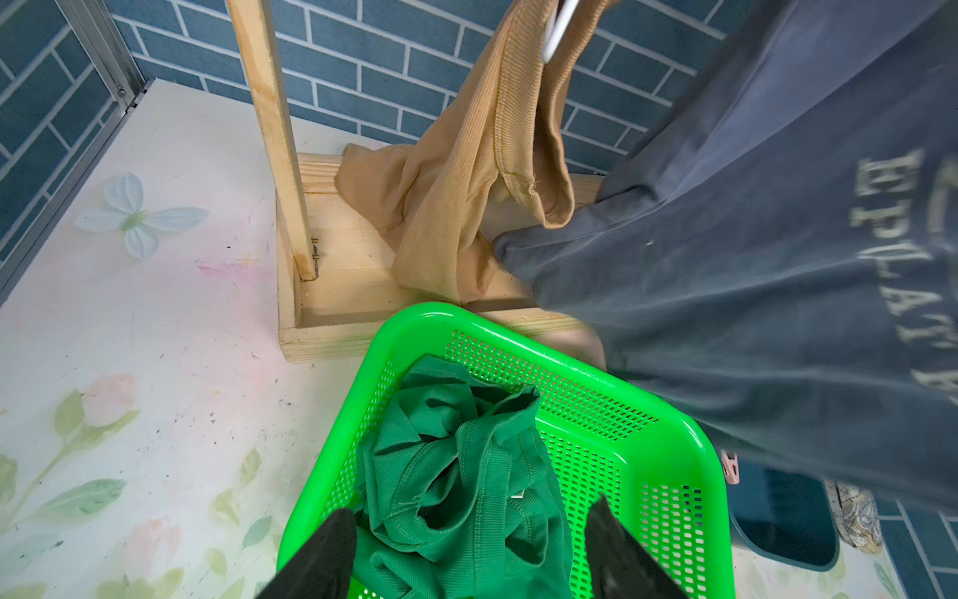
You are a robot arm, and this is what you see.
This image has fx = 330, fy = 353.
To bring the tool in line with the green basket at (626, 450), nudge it right.
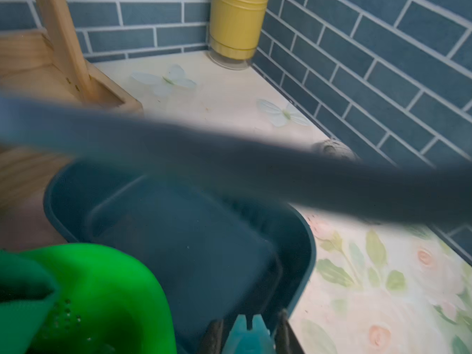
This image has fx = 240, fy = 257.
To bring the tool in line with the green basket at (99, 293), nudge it left.
